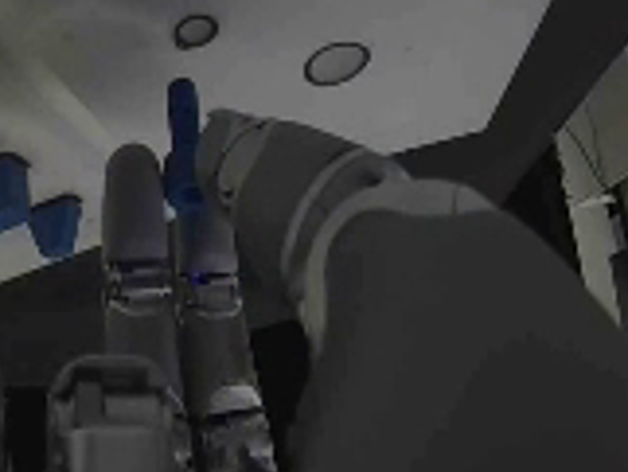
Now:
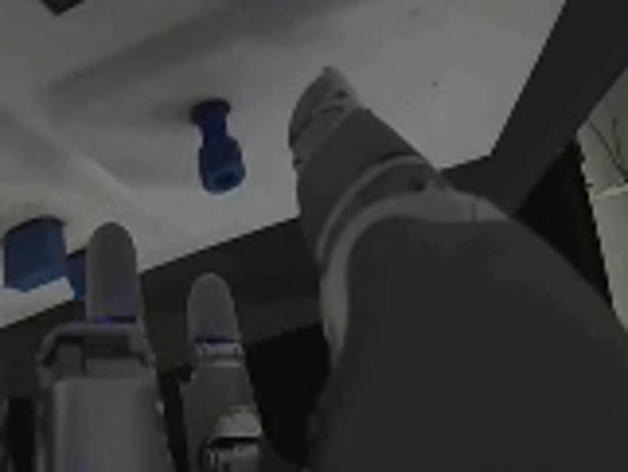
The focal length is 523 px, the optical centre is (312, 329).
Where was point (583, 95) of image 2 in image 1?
[580, 75]
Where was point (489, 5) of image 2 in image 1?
out of view
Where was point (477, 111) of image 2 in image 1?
[476, 73]
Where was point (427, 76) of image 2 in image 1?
[430, 16]
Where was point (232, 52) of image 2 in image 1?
out of view
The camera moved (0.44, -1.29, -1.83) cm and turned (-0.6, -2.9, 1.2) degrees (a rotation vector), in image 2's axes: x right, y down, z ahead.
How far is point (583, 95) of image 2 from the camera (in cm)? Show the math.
Same point in image 1: (580, 75)
Lens distortion: too large to triangulate
Depth: about 23.8 cm
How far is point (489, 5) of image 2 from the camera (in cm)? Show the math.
Same point in image 1: out of view, so can't triangulate
Depth: about 14.7 cm
